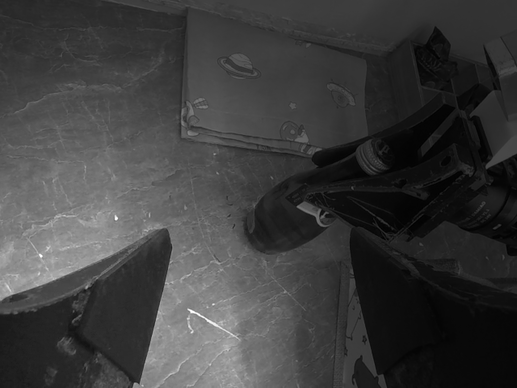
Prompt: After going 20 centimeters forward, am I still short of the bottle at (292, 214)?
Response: No

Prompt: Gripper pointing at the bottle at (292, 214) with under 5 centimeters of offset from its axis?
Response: No

